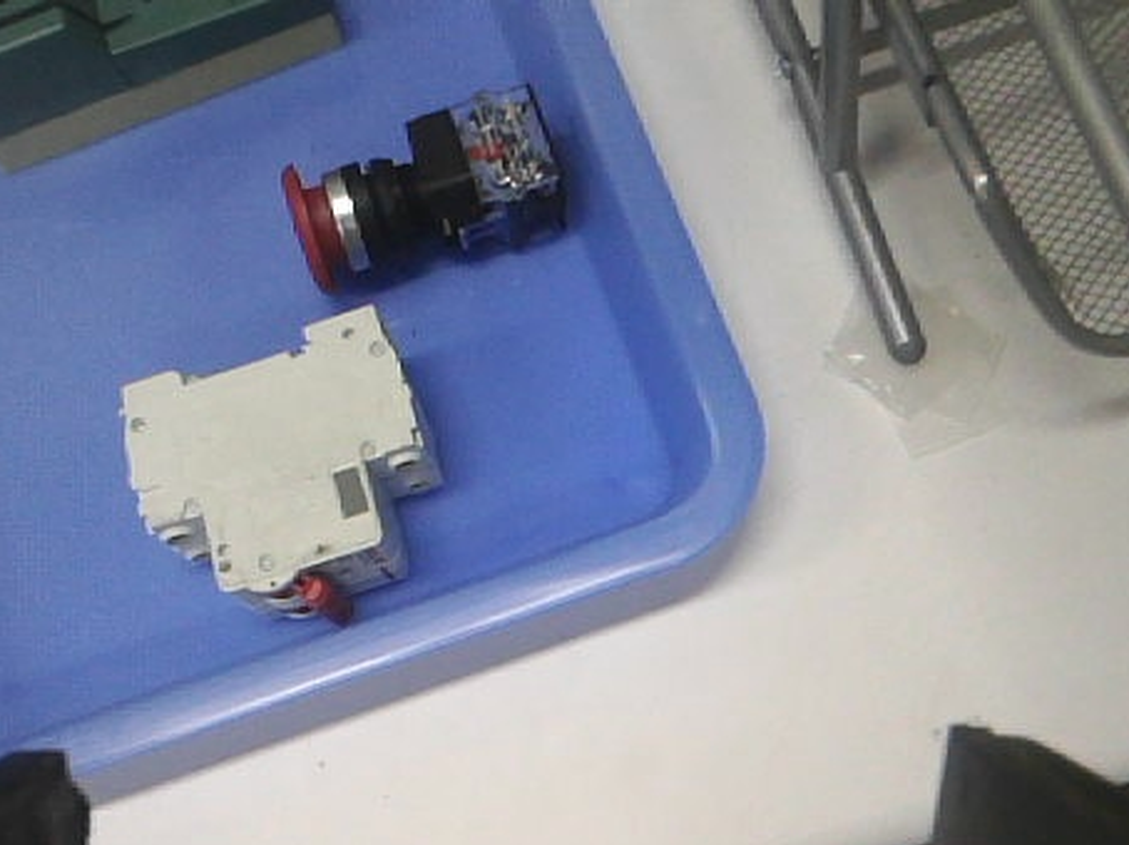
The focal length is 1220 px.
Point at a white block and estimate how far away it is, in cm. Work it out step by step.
Location: (274, 470)
Opposite edges: (144, 524), (424, 430)
Apparent size = sqrt((424 - 144)**2 + (524 - 430)**2) = 295 px
Physical size ~ 7.6 cm
Depth = focal length * physical size / apparent size = 1220 * 7.6 / 295 = 31.4 cm
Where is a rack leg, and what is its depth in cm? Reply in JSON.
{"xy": [871, 237], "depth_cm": 33.2}
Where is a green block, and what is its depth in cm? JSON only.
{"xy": [138, 60], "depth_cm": 36.9}
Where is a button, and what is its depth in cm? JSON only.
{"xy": [423, 190], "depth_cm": 34.1}
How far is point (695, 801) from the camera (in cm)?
31.4
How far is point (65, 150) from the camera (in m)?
0.391
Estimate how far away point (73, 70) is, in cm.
36.5
